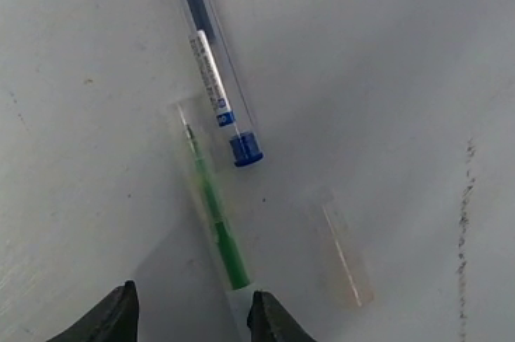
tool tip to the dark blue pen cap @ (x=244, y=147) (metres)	0.04
